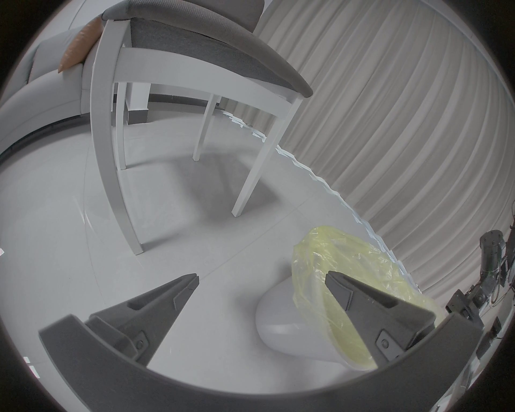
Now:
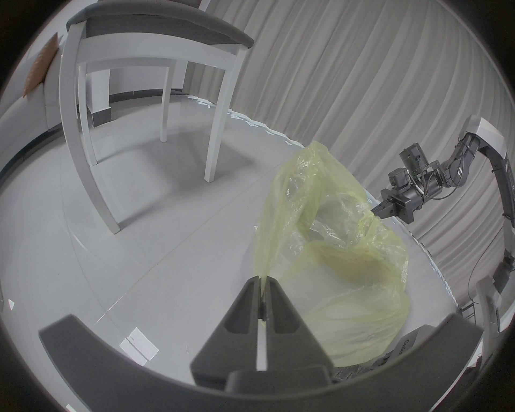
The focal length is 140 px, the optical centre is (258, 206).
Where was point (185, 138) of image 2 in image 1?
[216, 160]
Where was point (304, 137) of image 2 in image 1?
[329, 174]
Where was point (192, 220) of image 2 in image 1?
[215, 256]
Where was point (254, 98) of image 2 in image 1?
[287, 127]
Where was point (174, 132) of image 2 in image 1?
[207, 151]
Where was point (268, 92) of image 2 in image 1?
[301, 125]
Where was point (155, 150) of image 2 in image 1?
[187, 168]
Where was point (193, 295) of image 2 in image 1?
[208, 332]
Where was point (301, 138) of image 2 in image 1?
[325, 175]
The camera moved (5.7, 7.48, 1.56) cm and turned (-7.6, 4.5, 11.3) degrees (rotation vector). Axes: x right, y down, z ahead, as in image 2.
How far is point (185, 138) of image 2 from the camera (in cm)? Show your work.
Same point in image 1: (216, 160)
Lens distortion: too large to triangulate
Depth: about 64.3 cm
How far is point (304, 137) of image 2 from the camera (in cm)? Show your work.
Same point in image 1: (329, 174)
Lens distortion: too large to triangulate
Depth: about 118.4 cm
